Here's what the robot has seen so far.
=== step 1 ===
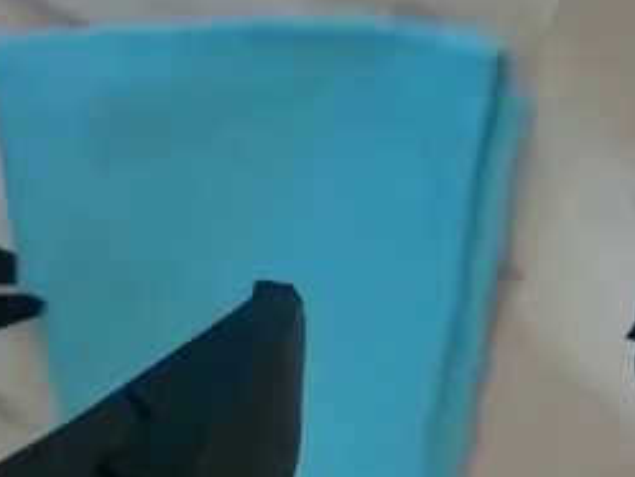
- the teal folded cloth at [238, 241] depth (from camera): 19.9 centimetres
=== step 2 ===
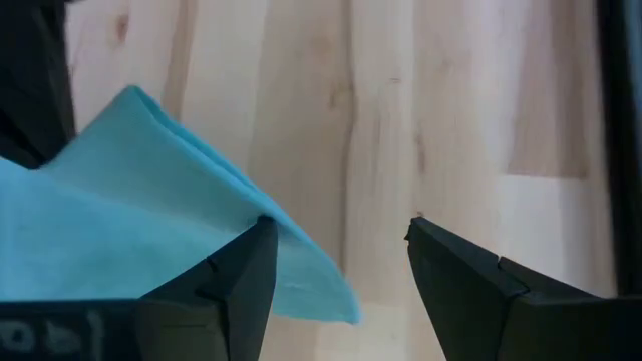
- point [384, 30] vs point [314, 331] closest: Point [314, 331]
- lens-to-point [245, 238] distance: 8.8 centimetres
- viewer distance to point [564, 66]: 17.3 centimetres
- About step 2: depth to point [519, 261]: 15.8 centimetres
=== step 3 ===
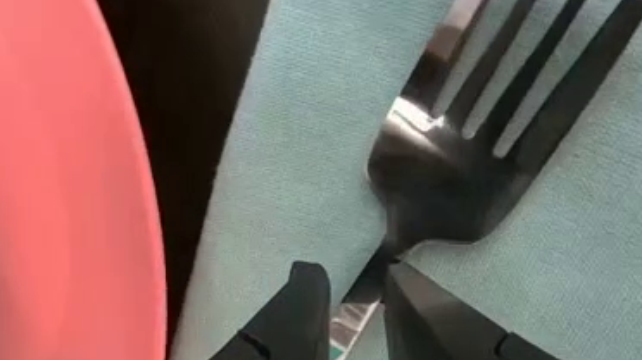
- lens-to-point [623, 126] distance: 9.8 centimetres
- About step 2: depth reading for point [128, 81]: 19.6 centimetres
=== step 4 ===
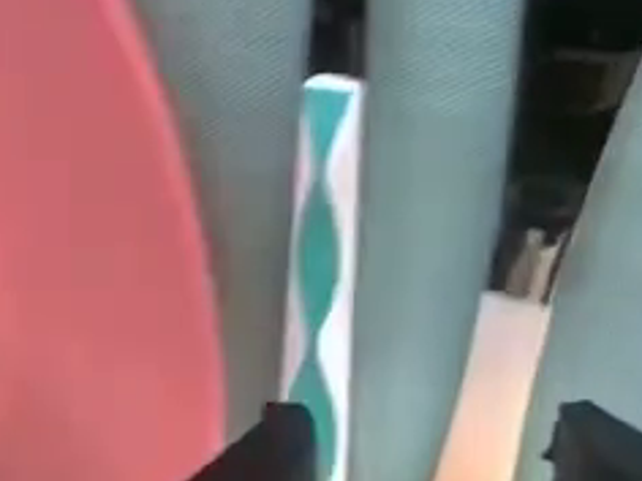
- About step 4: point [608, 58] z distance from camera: 9.5 centimetres
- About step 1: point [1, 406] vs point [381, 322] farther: Point [1, 406]
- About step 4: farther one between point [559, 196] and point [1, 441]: Point [1, 441]
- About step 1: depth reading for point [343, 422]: 19.8 centimetres
